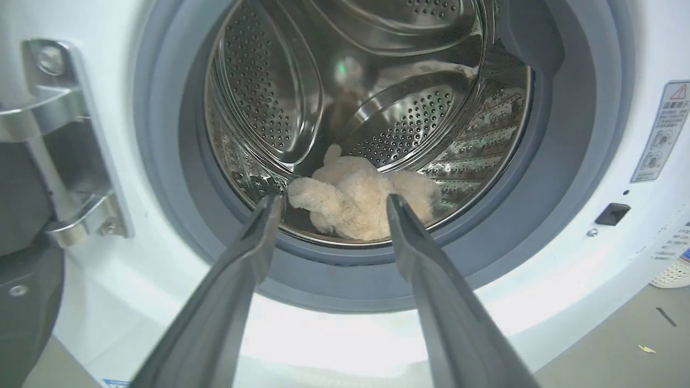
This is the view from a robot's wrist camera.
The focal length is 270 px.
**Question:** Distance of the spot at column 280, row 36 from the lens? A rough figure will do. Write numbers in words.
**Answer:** forty-five centimetres

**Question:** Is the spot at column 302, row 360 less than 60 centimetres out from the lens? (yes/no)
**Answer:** yes

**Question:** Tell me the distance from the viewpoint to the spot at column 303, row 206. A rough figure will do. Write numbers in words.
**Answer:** thirty-four centimetres

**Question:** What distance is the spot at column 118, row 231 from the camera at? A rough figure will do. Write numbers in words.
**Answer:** twenty centimetres

